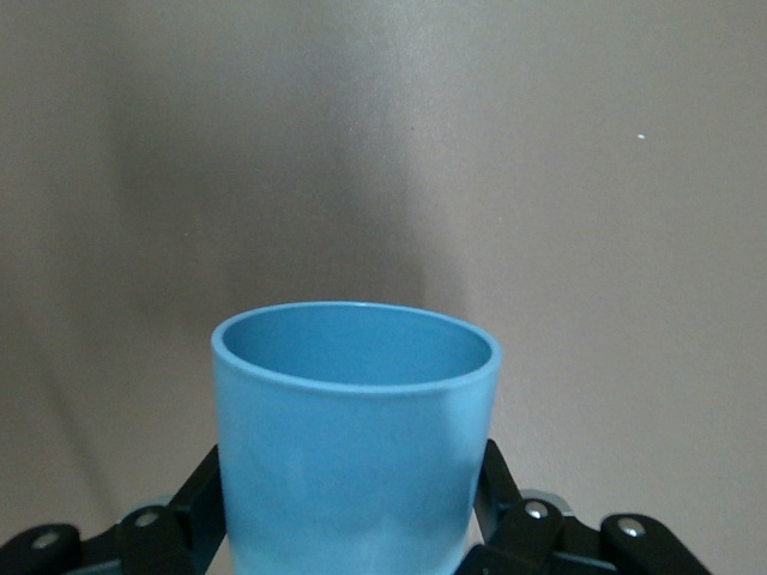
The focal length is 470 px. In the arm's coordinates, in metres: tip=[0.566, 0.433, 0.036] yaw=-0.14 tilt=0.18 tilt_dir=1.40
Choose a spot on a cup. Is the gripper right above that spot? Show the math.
Cup: at (356, 419)
Where the gripper would land: (355, 458)
Offset right in the picture: about 0.004 m
Offset up in the picture: about 0.027 m
Picture right, in the arm's axes = (cos(yaw), sin(yaw)) = (cos(-0.14), sin(-0.14)) = (0.990, -0.140)
Picture up, in the arm's axes = (-sin(yaw), cos(yaw)) = (0.140, 0.990)
Move = offset right * picture right + offset up * picture up = 0.004 * (0.990, -0.140) + 0.027 * (0.140, 0.990) = (0.008, 0.026) m
Goal = tip + move = (0.566, 0.433) + (0.008, 0.026) = (0.574, 0.459) m
Length of the move = sqrt(0.008^2 + 0.026^2) = 0.027 m
Lined up (within 0.02 m)? 0.027 >= 0.02, so no
